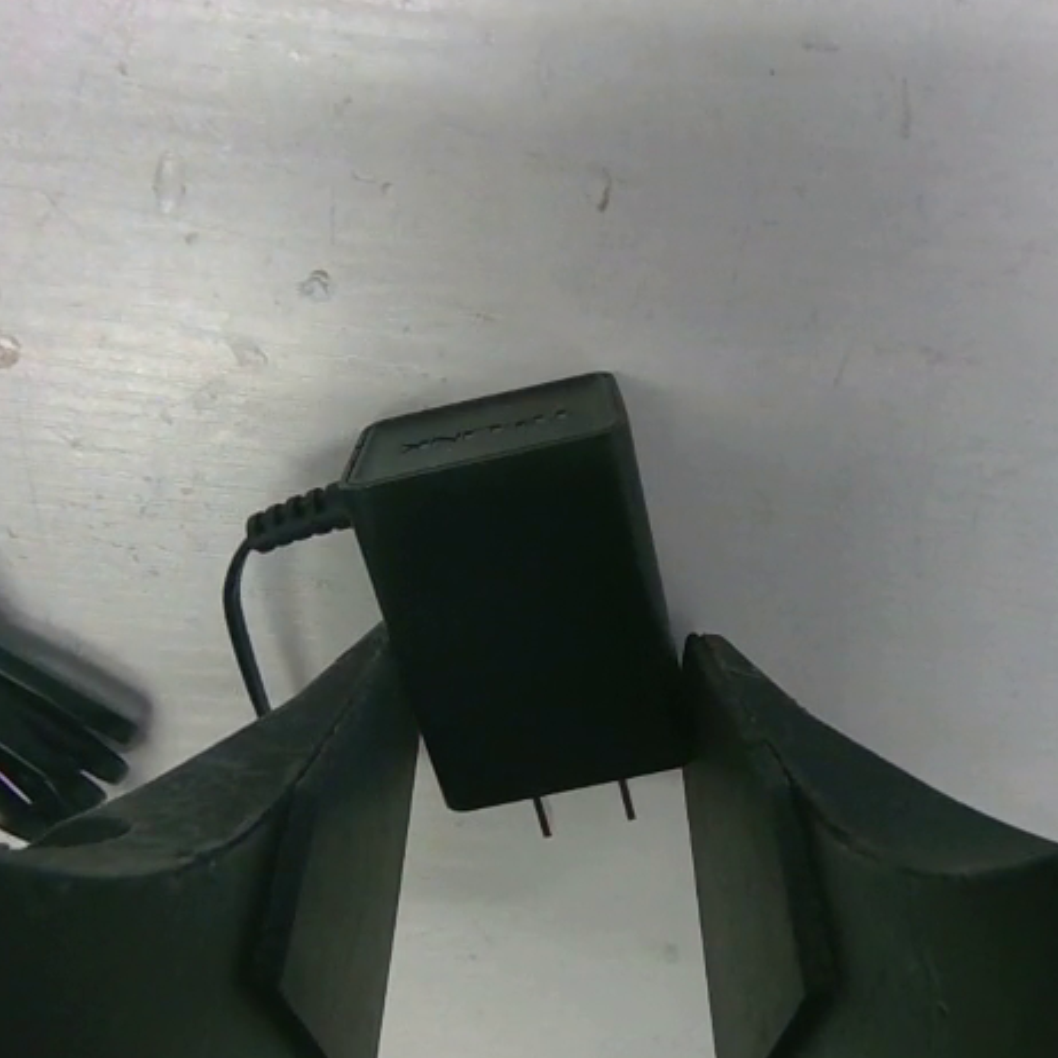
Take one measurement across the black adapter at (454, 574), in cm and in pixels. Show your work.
Physical size ≈ 5.5 cm
Edges: (420, 412), (503, 802)
Size in the image = √((503 - 420)² + (802 - 412)²) = 399 px
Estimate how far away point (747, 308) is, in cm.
13.3
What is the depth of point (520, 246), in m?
0.128
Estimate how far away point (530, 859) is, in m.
0.170
